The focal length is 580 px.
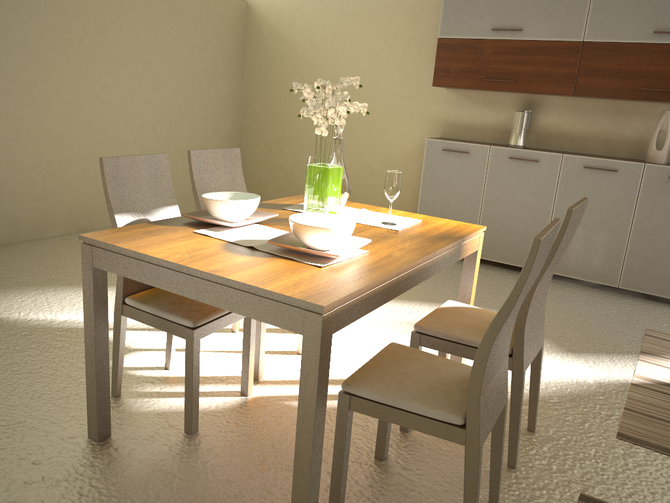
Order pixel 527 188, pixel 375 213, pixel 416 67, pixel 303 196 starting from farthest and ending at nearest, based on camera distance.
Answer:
pixel 416 67
pixel 527 188
pixel 303 196
pixel 375 213

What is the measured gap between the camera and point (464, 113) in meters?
5.24

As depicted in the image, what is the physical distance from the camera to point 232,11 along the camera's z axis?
6057 mm

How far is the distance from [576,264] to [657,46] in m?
1.68

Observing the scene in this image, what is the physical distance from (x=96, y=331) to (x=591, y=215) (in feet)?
12.5

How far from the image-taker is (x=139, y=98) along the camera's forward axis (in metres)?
5.27

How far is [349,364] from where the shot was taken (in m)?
2.97

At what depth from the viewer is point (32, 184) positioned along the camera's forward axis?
15.0 ft

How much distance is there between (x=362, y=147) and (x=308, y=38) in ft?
4.12

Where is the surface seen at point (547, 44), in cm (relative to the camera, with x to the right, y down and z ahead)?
(163, -159, 446)

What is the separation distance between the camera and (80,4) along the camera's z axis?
181 inches

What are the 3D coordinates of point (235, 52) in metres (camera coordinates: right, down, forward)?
(-1.06, -2.14, 6.22)

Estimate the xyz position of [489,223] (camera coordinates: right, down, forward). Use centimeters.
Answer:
(132, -24, 496)

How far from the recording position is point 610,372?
3126 mm

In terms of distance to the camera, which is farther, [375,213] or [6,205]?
[6,205]

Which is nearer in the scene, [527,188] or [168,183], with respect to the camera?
[168,183]

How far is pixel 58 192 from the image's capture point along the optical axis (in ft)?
15.6

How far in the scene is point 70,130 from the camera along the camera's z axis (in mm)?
4754

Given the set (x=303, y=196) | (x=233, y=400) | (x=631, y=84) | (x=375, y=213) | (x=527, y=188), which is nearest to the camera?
(x=233, y=400)

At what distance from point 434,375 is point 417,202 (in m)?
3.92

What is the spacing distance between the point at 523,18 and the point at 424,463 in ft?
12.0

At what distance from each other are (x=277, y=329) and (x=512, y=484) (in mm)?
1610

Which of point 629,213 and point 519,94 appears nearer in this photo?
point 629,213
